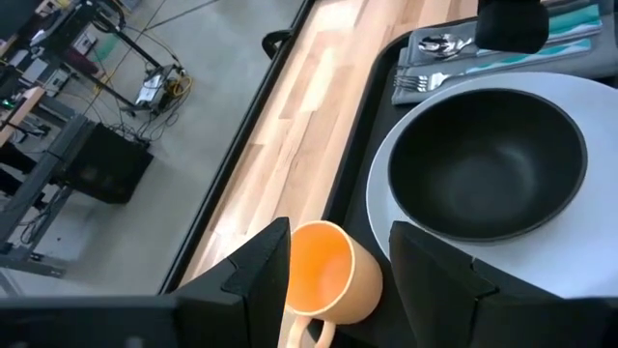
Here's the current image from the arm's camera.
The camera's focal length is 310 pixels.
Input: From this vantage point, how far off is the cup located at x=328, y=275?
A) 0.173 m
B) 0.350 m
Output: B)
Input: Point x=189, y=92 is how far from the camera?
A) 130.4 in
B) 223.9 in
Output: A)
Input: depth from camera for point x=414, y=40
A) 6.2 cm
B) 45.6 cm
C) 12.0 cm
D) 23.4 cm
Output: B)
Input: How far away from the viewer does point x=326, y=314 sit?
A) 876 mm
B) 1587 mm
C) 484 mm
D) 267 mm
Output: D)
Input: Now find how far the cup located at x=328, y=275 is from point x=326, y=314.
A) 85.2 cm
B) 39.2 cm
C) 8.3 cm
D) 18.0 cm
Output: C)
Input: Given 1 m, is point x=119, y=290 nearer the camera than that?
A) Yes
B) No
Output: B)
